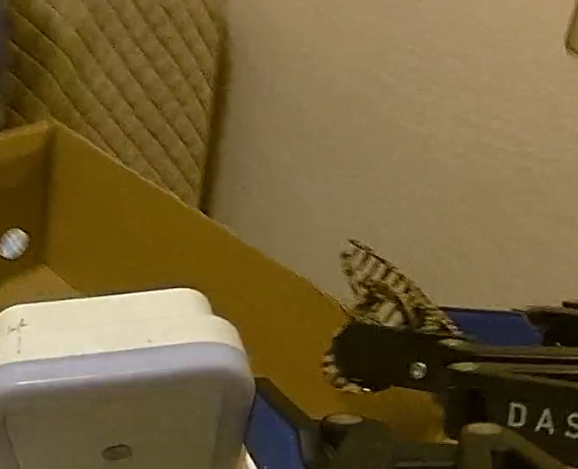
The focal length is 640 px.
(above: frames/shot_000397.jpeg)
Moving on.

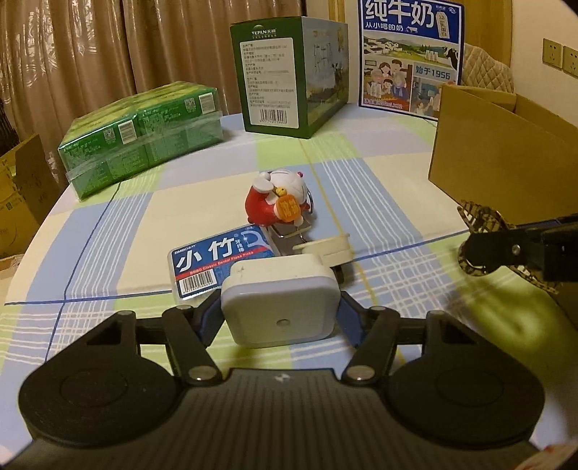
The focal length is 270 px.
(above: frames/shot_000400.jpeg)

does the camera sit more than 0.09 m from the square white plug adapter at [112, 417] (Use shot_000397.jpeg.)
Yes
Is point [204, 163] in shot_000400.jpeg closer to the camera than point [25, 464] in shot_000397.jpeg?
No
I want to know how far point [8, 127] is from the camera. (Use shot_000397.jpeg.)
0.681 m
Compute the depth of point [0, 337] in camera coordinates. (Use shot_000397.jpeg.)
0.127 m
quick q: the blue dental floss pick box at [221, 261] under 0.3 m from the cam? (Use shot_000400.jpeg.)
Yes
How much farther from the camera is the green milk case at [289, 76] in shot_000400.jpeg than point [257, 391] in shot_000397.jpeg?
0.226 m
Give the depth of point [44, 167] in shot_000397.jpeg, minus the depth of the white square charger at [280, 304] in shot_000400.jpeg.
0.315 m
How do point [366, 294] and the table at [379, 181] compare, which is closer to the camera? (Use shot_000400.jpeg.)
Point [366, 294]
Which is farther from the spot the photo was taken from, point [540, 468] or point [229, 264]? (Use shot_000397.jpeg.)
Point [229, 264]
